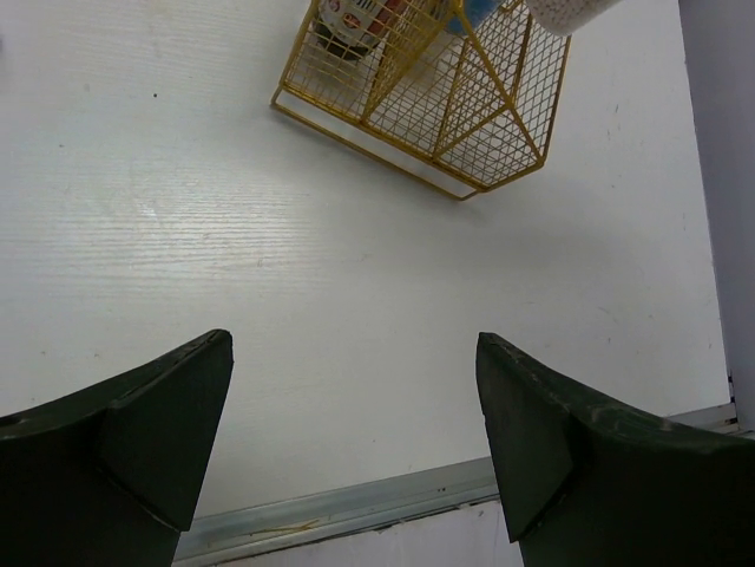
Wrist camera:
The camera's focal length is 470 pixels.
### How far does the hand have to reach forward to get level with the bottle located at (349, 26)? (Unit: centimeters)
30.6 cm.

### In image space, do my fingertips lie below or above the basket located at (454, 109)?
Below.

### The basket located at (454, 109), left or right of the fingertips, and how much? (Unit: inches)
3.7 in right.

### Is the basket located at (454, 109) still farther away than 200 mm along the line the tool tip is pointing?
Yes.

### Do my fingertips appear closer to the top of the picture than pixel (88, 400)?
Yes.

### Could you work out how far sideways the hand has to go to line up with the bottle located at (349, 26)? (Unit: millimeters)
12 mm left.

